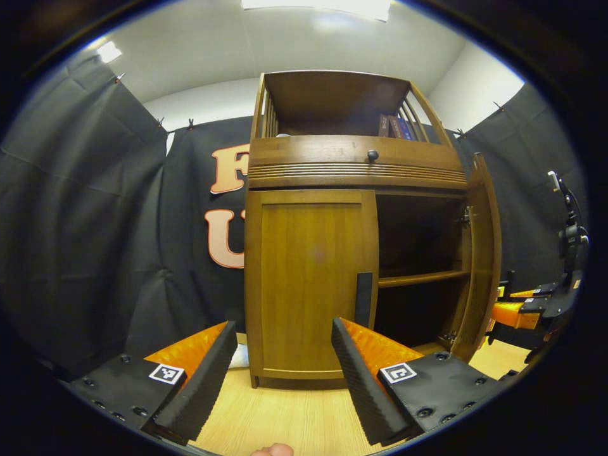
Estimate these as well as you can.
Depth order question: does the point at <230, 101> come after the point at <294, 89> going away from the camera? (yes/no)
yes
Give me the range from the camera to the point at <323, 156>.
17.4 inches from the camera.
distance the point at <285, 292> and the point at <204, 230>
Best guess: 29.4 inches.
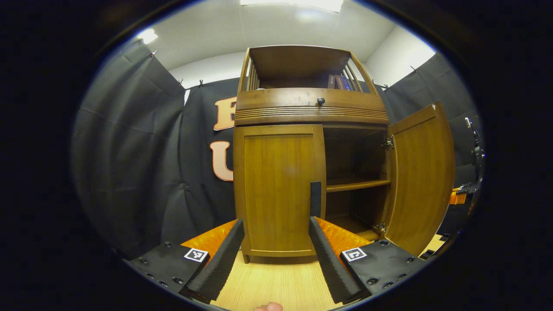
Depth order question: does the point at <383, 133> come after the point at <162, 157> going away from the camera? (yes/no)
no
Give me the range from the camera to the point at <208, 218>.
36.9 inches from the camera.
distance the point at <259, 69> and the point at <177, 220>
Best guess: 53.0 inches.
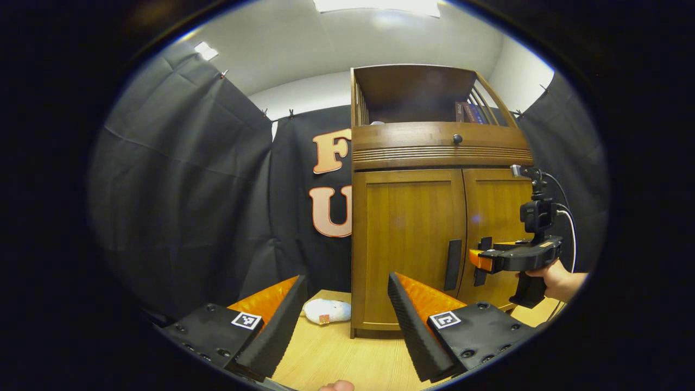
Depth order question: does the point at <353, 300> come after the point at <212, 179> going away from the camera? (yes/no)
no
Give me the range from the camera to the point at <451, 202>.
14.4 inches from the camera.
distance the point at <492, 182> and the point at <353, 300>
Best guess: 20.3 inches.
